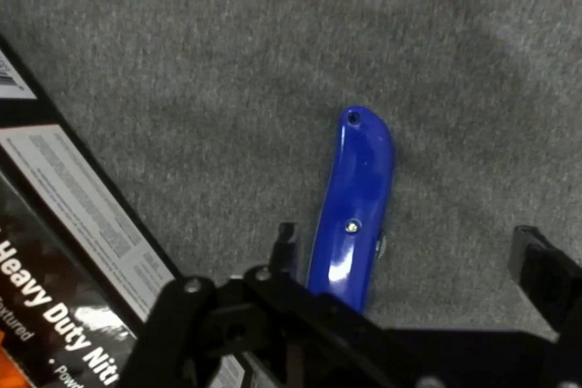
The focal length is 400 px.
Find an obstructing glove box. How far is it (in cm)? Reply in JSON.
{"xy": [64, 247], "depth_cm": 15.1}
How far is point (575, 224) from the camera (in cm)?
21.7
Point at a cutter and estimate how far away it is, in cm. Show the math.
Pixel: (354, 199)
Edges: (323, 202), (385, 214)
Span in pixels = sqrt((385 - 323)**2 + (214 - 202)**2) = 63 px
Real span ~ 3.2 cm
Depth = focal length * real span / span in pixels = 400 * 3.2 / 63 = 20.3 cm
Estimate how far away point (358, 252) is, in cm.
20.0
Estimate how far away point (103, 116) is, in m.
0.195
